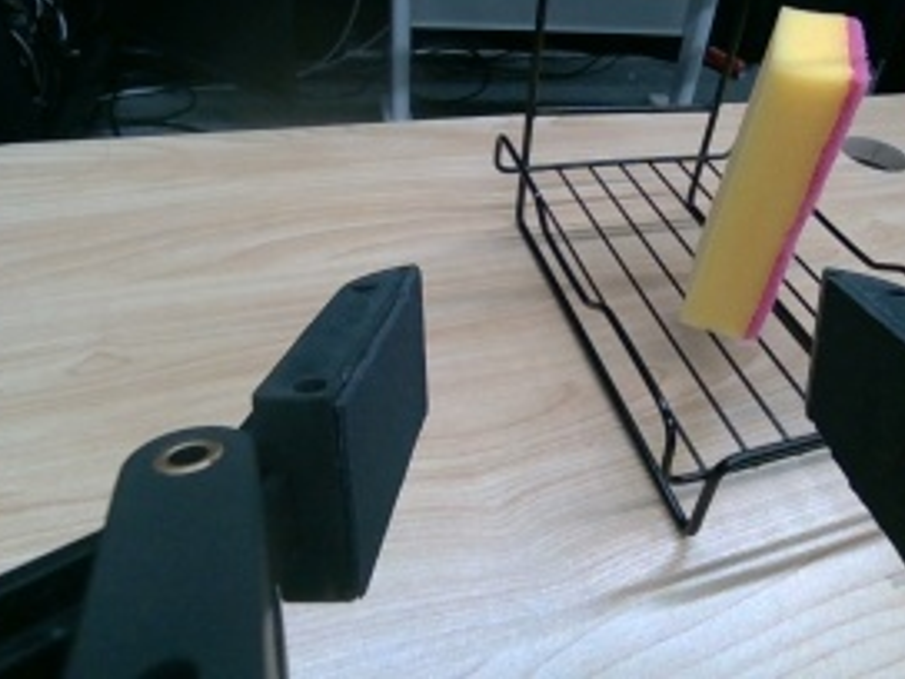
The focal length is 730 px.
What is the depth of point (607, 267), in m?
0.365
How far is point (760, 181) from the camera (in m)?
0.242
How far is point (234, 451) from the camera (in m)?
0.066
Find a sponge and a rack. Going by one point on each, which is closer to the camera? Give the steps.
Sponge: at (776, 171), depth ≈ 23.8 cm
Rack: at (643, 264), depth ≈ 37.2 cm
Comparison: 23.8 < 37.2
Answer: sponge
